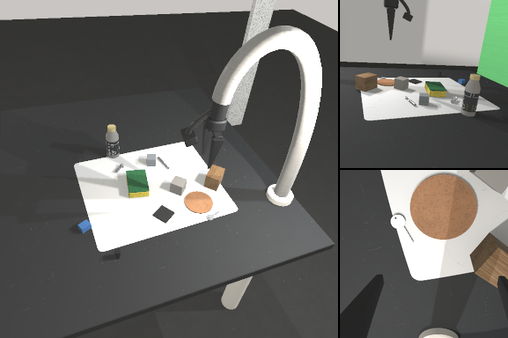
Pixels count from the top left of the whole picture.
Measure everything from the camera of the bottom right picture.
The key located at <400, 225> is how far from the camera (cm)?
29

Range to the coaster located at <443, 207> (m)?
0.27

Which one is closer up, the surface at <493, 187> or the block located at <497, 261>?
surface at <493, 187>

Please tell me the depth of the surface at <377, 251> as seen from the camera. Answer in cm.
31

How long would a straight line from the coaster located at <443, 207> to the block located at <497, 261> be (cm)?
11

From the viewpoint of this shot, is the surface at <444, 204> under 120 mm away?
no

